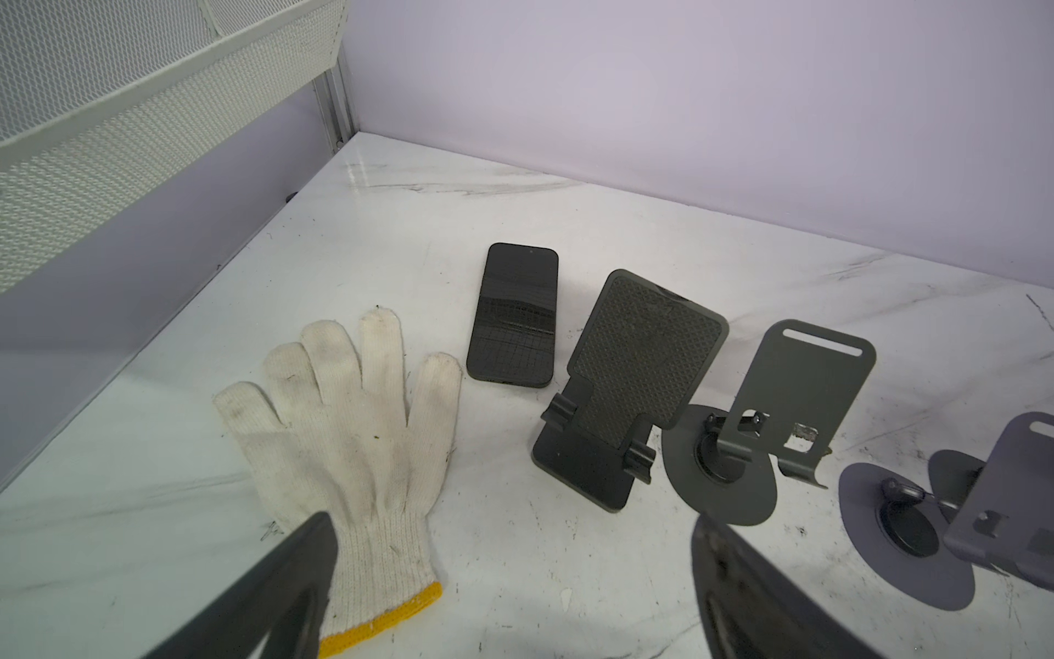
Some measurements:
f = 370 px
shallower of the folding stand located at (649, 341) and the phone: the folding stand
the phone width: 0.073 metres
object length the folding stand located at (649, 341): 0.138 metres
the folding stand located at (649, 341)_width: 0.070 metres
